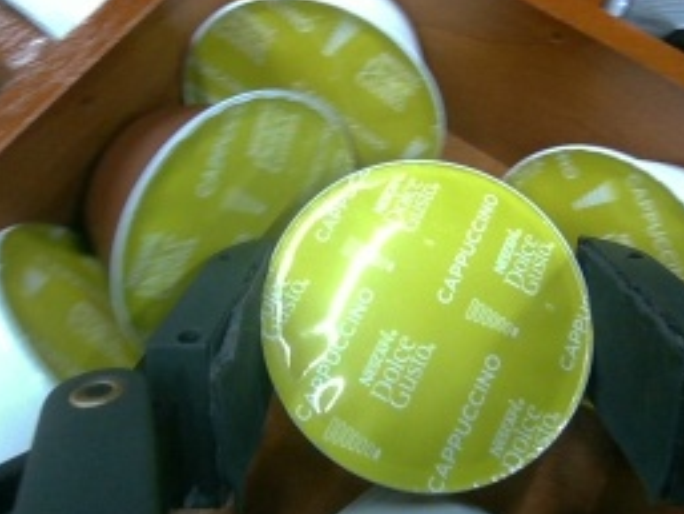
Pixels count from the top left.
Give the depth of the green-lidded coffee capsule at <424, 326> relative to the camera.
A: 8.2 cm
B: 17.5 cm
A

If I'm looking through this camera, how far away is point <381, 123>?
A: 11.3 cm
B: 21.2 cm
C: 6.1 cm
A

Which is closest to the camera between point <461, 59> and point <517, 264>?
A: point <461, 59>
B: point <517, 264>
B

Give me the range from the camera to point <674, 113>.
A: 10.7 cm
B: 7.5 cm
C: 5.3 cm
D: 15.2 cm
A

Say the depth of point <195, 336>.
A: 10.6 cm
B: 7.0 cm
B

